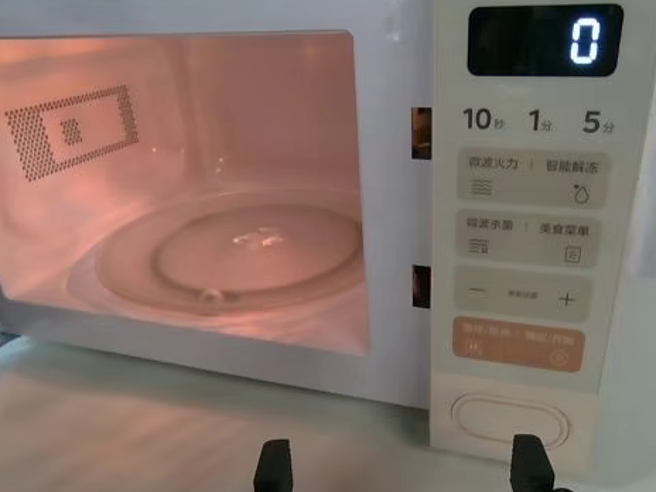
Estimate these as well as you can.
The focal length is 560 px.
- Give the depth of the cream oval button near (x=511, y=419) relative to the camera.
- 26.6 centimeters.
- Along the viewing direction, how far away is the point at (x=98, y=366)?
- 40.9 centimeters.
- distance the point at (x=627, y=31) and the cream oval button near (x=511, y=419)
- 17.9 centimeters.
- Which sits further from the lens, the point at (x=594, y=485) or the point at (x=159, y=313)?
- The point at (x=159, y=313).
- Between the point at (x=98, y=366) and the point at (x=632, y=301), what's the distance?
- 41.6 centimeters.
